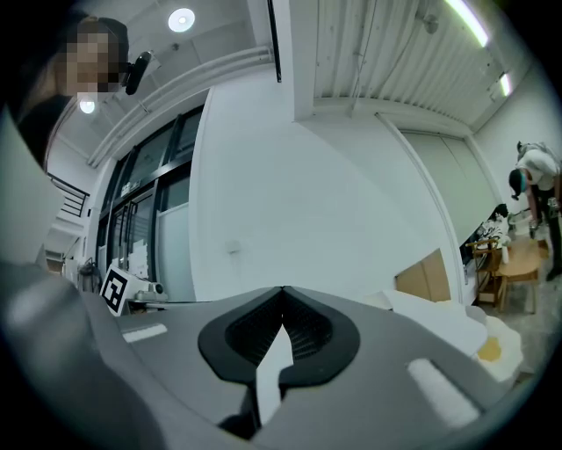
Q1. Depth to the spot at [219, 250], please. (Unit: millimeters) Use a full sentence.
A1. From where the picture was taken, the spot at [219, 250] is about 909 mm away.

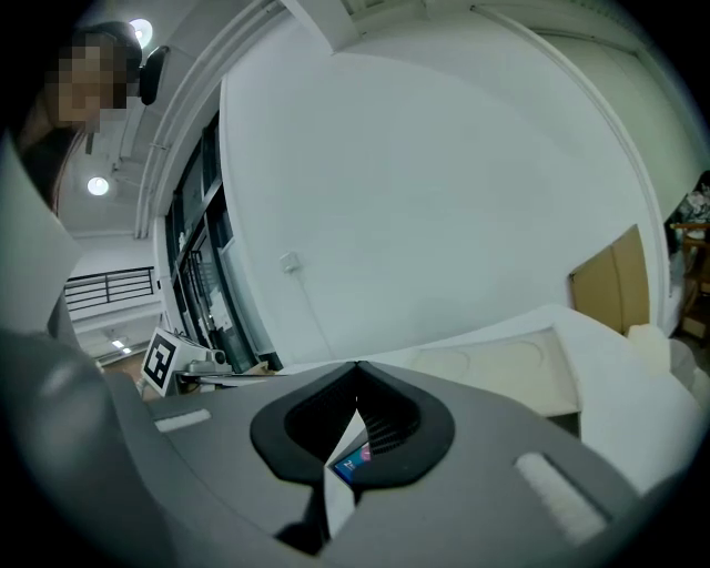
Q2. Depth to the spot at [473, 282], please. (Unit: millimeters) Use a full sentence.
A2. From where the picture was taken, the spot at [473, 282] is about 520 mm away.

